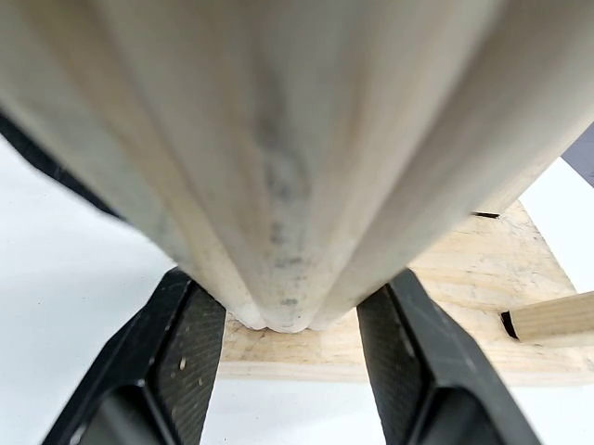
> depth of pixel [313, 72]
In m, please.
0.087 m from the camera.
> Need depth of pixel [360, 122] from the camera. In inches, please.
About 3.6 in from the camera.
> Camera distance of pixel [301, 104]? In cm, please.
9.0 cm or so.
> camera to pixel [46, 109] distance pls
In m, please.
Estimated at 0.101 m.
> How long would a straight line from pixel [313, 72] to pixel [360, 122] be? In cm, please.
It comes to 2.1 cm.
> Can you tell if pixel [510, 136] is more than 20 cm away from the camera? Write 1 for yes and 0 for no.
0
